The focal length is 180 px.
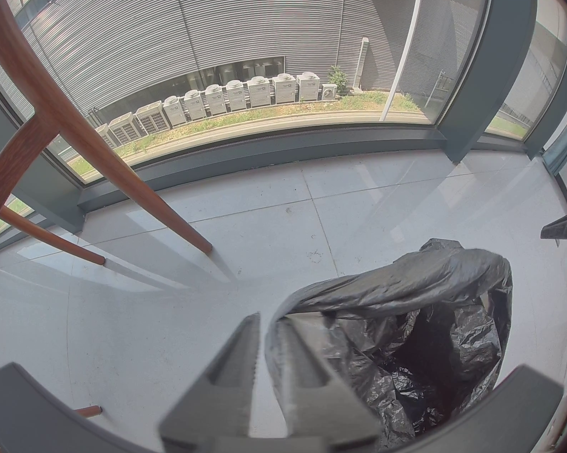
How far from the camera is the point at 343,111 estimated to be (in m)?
0.521

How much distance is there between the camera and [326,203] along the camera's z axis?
0.480m

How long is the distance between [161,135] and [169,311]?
0.479 metres

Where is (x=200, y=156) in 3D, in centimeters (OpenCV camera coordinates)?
(-23.7, -20.4, 48.1)

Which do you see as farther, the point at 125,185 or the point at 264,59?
the point at 264,59

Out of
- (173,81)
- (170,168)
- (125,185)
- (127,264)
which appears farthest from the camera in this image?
(170,168)

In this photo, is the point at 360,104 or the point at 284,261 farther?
the point at 360,104

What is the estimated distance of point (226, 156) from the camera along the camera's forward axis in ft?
1.576

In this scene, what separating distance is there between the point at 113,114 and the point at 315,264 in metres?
0.654

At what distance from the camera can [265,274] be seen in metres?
0.396

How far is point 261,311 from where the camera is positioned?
0.362m

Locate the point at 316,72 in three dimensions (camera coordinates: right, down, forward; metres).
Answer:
(0.097, -0.403, 0.400)

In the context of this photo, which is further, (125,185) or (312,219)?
(312,219)

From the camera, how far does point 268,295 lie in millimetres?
377

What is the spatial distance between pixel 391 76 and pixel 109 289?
1.016 metres

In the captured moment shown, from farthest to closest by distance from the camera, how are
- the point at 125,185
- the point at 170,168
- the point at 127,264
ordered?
the point at 170,168
the point at 127,264
the point at 125,185

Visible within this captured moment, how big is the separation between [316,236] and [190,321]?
1.124ft

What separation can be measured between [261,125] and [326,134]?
0.649 feet

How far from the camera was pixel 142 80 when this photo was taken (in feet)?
0.946

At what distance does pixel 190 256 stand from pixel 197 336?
0.185 metres

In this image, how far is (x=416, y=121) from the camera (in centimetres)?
59.4

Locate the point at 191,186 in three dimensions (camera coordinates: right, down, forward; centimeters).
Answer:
(-26.8, -11.7, 49.6)

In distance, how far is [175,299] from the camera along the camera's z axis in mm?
361
